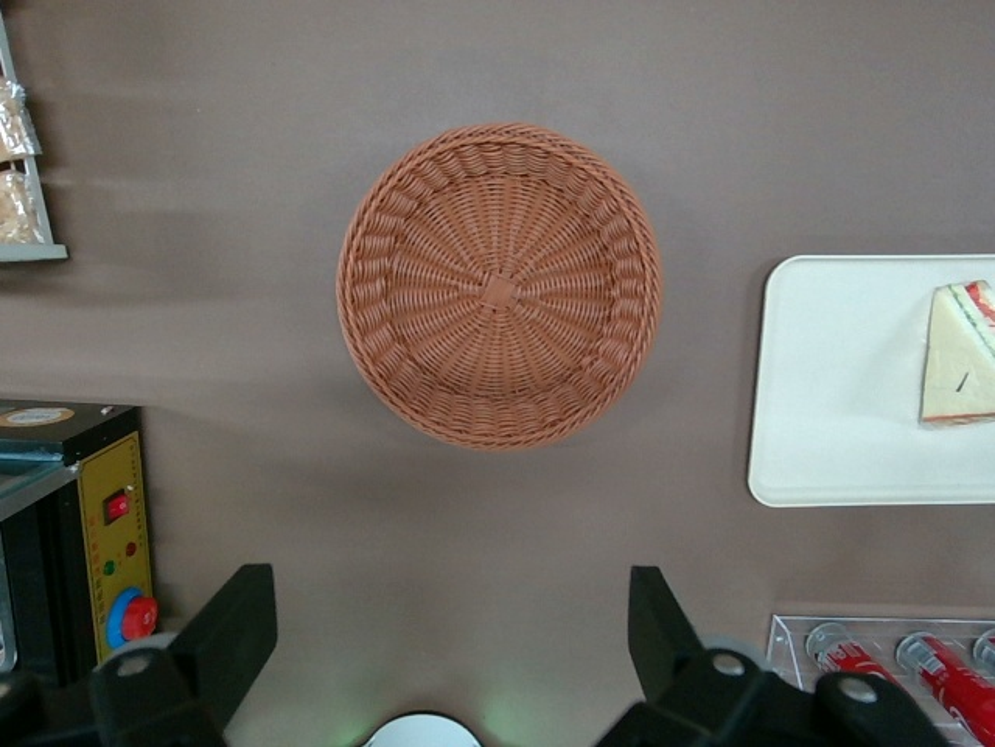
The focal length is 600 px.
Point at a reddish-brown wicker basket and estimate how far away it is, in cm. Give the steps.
Pixel: (499, 265)
Endpoints: (385, 401), (613, 172)
Size in pixels = sqrt((613 - 385)^2 + (401 - 172)^2) = 323 px
True size: about 29.1 cm
Distance from the camera = focal length * true size / size in pixels = 600 * 29.1 / 323 = 54.1 cm
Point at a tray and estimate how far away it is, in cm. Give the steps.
Pixel: (841, 439)
Endpoints: (871, 256), (871, 503)
Size in pixels = 503 - 256 = 247 px
True size: about 26.5 cm
Distance from the camera = focal length * true size / size in pixels = 600 * 26.5 / 247 = 64.4 cm
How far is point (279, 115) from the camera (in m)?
0.56
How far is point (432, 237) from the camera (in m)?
0.57
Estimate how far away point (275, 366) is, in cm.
61.3
